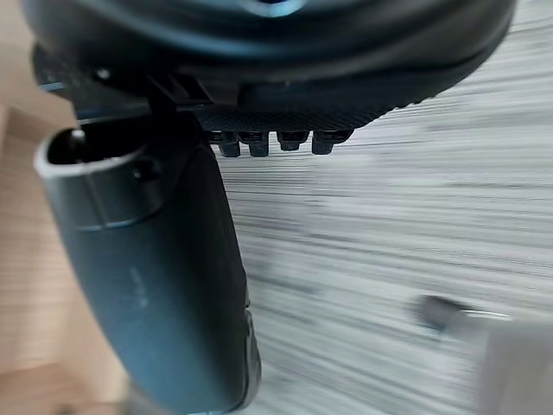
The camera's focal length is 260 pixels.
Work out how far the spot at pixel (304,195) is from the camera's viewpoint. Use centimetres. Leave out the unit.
67

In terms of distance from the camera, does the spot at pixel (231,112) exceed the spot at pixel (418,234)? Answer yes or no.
No.

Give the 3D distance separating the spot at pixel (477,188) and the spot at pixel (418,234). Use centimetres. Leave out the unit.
13

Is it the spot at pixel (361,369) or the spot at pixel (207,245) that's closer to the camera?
spot at pixel (207,245)

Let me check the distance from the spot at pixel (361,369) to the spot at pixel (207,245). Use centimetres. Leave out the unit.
60

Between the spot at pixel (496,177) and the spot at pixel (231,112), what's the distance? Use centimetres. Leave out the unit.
58

